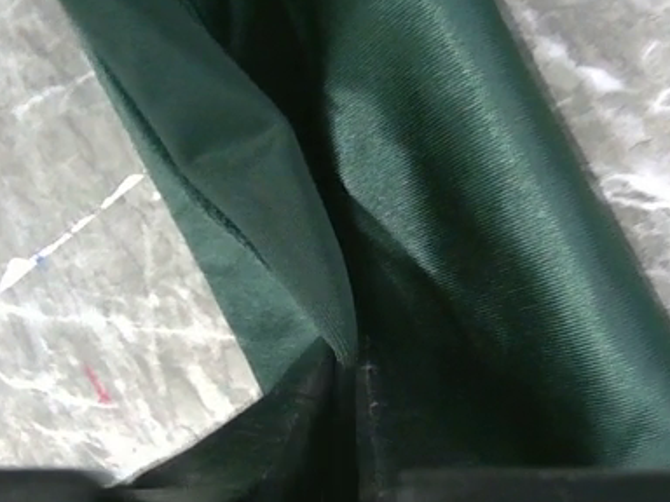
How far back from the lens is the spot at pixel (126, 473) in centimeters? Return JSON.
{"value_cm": 23.1}

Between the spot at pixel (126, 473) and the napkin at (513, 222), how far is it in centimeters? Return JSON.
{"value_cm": 16.5}

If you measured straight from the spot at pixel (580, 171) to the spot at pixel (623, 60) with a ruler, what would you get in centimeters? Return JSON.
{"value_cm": 2.2}

